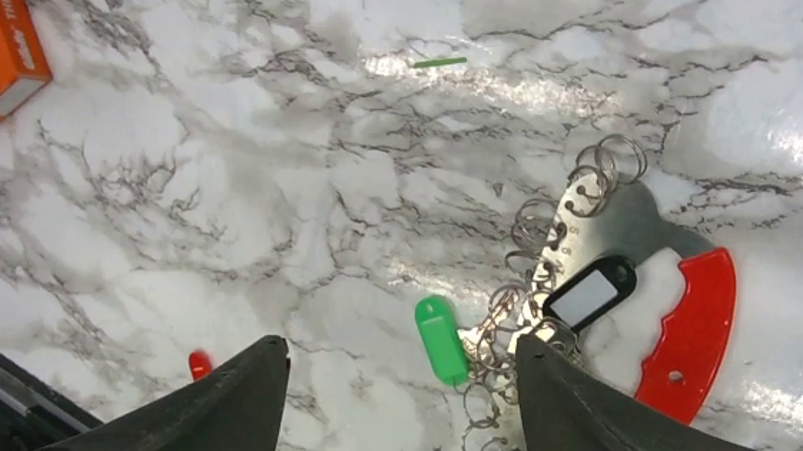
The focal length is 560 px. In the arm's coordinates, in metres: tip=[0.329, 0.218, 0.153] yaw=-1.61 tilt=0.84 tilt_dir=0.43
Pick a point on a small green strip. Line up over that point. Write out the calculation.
Small green strip: pixel (448, 60)
Spot straight below the gripper: (537, 275)
Offset right in the picture: about -0.044 m
Offset up in the picture: about 0.103 m
Picture right, in the arm's axes = (cos(yaw), sin(yaw)) = (cos(-1.61), sin(-1.61)) = (-0.039, -0.999)
Picture up, in the arm's axes = (-sin(yaw), cos(yaw)) = (0.999, -0.039)
Move = offset right * picture right + offset up * picture up = -0.044 * (-0.039, -0.999) + 0.103 * (0.999, -0.039) = (0.105, 0.040) m
Target = tip + move = (0.329, 0.218) + (0.105, 0.040) = (0.434, 0.258) m
Length of the move = sqrt(0.105^2 + 0.040^2) = 0.112 m
Lined up already (within 0.02 m)? 0.112 >= 0.02, so no
